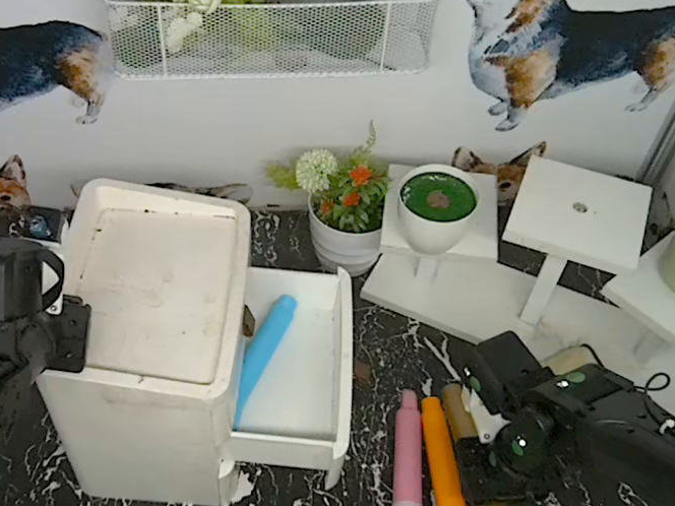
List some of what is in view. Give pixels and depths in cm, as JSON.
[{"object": "white cup green inside", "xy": [436, 204], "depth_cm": 92.5}]
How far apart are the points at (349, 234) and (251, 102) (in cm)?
25.0
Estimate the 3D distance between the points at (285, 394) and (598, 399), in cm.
39.3
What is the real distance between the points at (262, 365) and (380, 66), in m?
0.394
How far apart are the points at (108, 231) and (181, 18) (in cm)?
25.7
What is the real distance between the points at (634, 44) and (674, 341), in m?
0.439
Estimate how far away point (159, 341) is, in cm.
78.7
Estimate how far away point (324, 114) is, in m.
1.140
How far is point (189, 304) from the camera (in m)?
0.816
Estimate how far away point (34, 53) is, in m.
1.046
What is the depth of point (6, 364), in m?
0.567
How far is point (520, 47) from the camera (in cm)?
106.5
